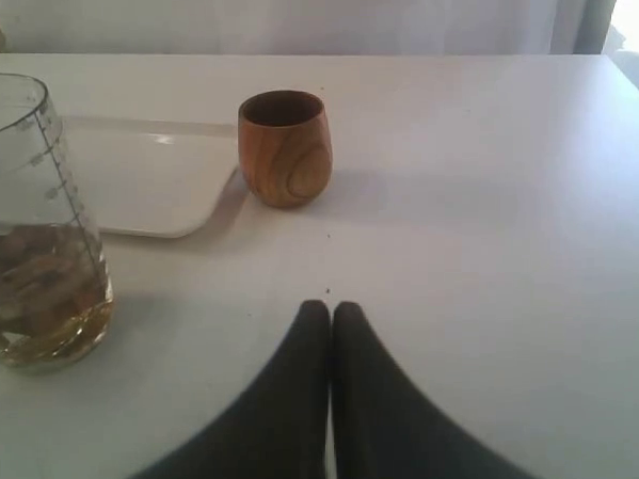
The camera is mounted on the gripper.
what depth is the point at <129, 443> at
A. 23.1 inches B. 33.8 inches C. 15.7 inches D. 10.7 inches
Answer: D
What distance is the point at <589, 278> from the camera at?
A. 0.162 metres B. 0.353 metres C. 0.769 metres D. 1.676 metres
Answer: B
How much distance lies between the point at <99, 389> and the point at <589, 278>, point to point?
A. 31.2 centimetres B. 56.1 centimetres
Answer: A
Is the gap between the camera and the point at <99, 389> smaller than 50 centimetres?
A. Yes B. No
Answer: A
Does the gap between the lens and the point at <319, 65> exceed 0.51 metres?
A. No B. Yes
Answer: B
